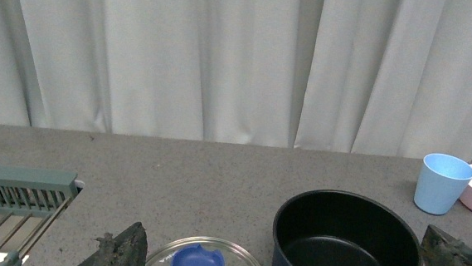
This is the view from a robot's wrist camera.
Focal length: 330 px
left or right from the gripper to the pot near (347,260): Right.
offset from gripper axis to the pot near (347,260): 0.12 m to the right / 0.26 m down.
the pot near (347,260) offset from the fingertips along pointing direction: 0.25 m.
